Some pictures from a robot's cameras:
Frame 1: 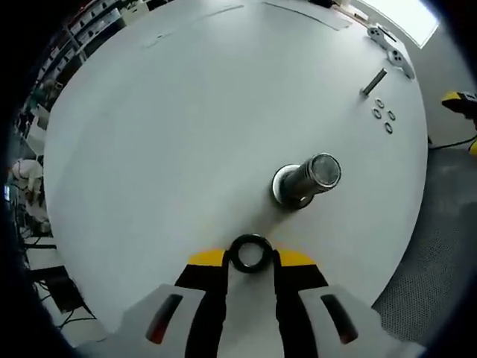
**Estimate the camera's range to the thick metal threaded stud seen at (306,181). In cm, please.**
Roughly 8 centimeters.

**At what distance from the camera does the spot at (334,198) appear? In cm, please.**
13 centimeters.

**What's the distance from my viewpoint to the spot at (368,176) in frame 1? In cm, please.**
That's 14 centimeters.

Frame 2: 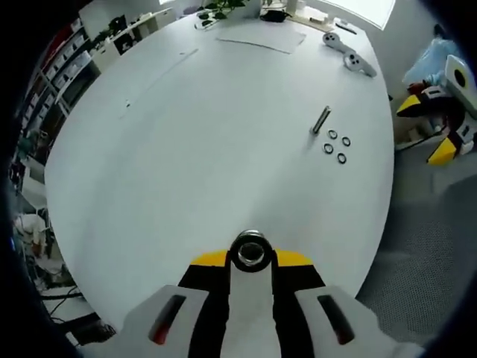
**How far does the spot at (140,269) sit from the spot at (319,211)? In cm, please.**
That's roughly 28 centimeters.

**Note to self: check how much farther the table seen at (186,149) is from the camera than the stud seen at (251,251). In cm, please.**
By about 10 centimeters.

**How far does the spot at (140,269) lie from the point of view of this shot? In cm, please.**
I'd say 17 centimeters.

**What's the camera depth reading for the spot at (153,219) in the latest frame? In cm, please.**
Roughly 20 centimeters.

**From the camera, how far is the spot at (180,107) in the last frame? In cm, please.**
I'd say 25 centimeters.

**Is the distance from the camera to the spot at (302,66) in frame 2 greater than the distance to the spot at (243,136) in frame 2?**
yes

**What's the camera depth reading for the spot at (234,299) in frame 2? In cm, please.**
About 17 centimeters from the camera.

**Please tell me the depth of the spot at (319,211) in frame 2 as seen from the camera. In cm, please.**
It's about 20 centimeters away.

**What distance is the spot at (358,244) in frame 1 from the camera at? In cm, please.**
Around 12 centimeters.

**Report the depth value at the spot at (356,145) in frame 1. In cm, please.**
About 14 centimeters.

